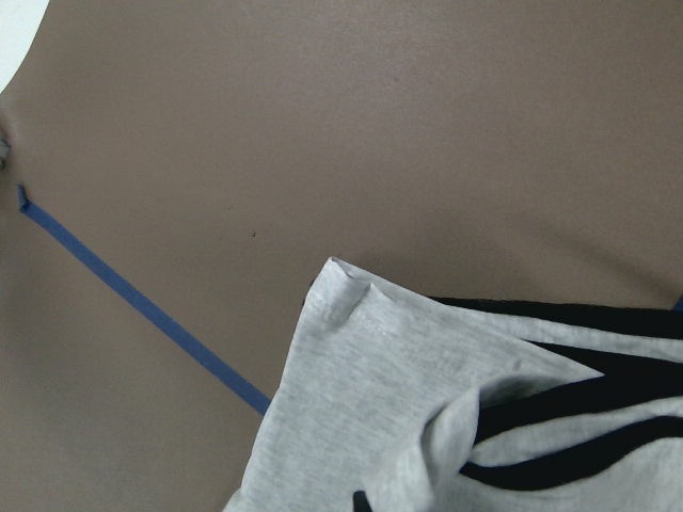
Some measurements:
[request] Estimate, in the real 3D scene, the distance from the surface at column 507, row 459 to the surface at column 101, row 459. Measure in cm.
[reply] Around 23.9 centimeters
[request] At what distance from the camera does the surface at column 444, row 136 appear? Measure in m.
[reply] Around 0.231 meters
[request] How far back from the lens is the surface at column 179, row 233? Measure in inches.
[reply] Around 11.2 inches
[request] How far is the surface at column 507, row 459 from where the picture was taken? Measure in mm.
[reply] Around 207 millimeters
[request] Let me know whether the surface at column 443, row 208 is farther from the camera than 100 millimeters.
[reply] Yes
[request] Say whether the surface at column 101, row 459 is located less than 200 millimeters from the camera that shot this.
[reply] No
